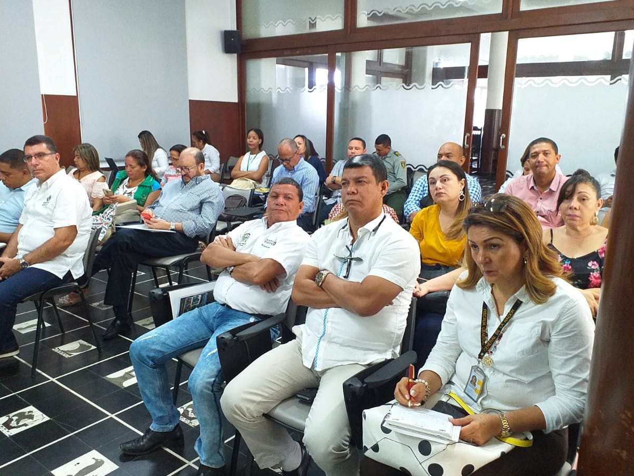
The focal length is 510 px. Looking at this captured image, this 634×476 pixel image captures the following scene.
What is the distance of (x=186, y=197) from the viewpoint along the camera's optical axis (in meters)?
3.84

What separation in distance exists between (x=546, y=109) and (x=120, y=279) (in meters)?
4.45

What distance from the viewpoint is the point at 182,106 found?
752 cm

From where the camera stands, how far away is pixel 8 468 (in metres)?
2.17

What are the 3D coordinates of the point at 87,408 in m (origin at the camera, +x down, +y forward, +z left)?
(0.89, 2.64, 1.20)

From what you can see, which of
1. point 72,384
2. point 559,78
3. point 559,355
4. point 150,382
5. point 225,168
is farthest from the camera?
point 225,168

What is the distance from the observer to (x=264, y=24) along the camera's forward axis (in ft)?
24.7

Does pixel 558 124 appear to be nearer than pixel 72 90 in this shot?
Yes

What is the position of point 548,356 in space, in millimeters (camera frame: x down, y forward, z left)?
(335, 1432, -654)

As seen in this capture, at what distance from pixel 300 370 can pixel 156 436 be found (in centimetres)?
84

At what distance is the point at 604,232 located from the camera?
2.40 m

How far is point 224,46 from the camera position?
7771 millimetres

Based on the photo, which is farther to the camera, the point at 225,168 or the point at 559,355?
the point at 225,168

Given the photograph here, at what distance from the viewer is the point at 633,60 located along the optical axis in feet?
2.78

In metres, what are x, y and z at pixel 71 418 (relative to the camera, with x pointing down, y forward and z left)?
(0.91, 2.55, 1.24)

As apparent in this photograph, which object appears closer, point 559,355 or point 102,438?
point 559,355

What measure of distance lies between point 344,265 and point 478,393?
2.35ft

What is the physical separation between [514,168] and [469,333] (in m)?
4.48

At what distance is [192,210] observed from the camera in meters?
3.83

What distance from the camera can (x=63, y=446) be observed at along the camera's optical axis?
2.32 metres

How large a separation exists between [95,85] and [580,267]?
20.5 ft

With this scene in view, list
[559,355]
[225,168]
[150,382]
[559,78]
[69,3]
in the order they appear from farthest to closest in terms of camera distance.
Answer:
[225,168] → [69,3] → [559,78] → [150,382] → [559,355]

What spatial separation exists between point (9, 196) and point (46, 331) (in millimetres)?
1020
